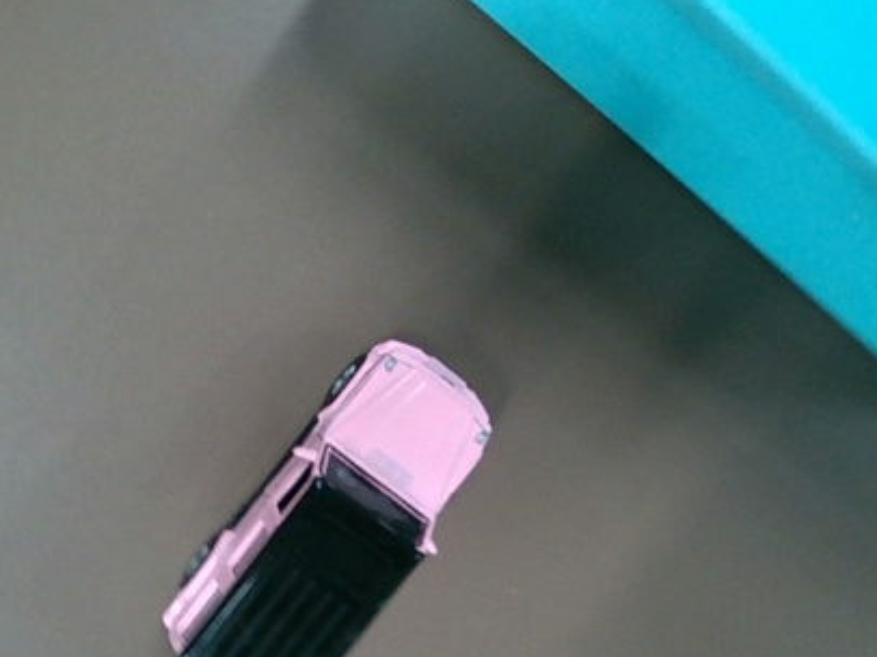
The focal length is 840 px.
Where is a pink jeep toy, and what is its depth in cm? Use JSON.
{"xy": [286, 586], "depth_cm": 25.8}
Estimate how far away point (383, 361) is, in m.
0.271
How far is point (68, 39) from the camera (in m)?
0.261
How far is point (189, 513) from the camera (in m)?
0.294
